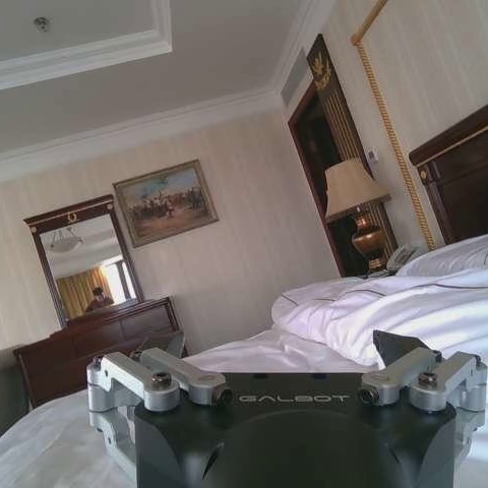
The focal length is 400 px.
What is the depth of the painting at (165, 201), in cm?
352.2
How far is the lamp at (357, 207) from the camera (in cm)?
248.7
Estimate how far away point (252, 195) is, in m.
3.701
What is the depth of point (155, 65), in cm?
283.0
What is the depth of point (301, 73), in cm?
319.7
